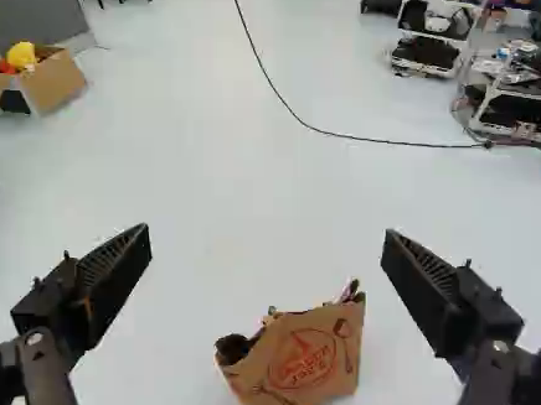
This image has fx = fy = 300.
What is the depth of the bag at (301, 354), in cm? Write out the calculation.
Real span ≈ 33.4 cm
Edge pixels: (229, 385), (361, 330)
Span in pixels = √((361 − 229)² + (385 − 330)²) = 143 px
Distance from the camera = focal length × real span / span in pixels = 300 × 33.4 / 143 = 70.1 cm
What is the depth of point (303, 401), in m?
0.764
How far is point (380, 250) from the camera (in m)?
1.201
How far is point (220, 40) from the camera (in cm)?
315.0
